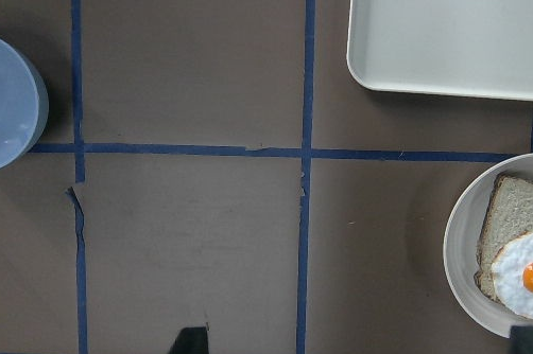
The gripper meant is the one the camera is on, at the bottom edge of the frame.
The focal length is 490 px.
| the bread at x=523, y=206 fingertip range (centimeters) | 39.7 |
